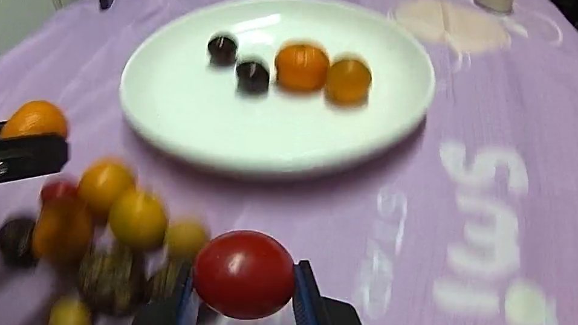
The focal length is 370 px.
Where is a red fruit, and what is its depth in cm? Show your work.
Position in the image: (245, 270)
Endpoints: (193, 275), (294, 275)
Size in the image = 294 - 193 = 101 px
Physical size ≈ 3.0 cm
Distance = focal length × physical size / size in the image = 370 × 3.0 / 101 = 11.0 cm
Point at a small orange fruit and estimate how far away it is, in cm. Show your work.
Position in the image: (301, 63)
Endpoints: (275, 67), (328, 67)
Size in the image = 328 - 275 = 53 px
Physical size ≈ 4.2 cm
Distance = focal length × physical size / size in the image = 370 × 4.2 / 53 = 29.3 cm
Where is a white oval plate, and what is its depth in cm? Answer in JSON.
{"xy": [184, 104], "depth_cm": 29.9}
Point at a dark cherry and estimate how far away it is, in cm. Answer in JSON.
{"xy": [221, 47], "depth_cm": 31.9}
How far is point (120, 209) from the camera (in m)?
0.199
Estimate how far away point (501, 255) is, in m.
0.183
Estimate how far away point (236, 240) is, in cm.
11.2
